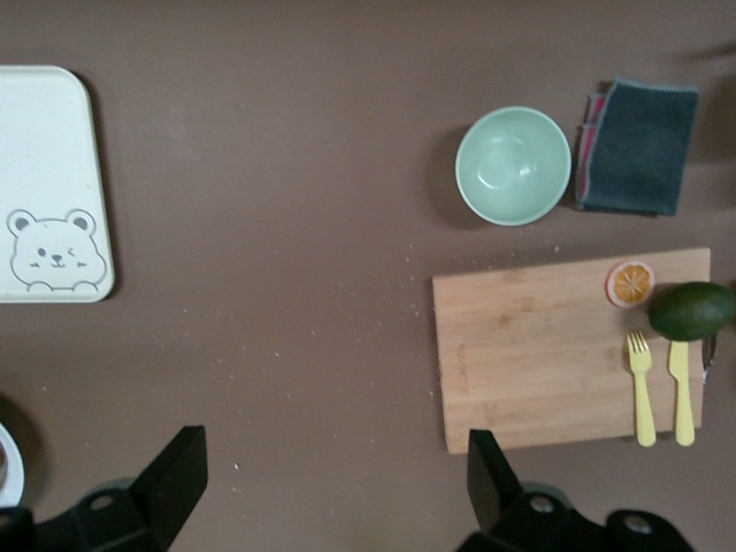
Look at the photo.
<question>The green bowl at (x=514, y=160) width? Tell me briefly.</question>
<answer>The breadth of the green bowl at (x=514, y=160) is about 12 cm.</answer>
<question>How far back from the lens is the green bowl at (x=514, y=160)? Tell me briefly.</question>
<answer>The estimated depth of the green bowl at (x=514, y=160) from the camera is 50 cm.</answer>
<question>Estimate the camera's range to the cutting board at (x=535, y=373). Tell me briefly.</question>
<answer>In camera coordinates, the cutting board at (x=535, y=373) has a depth of 55 cm.</answer>
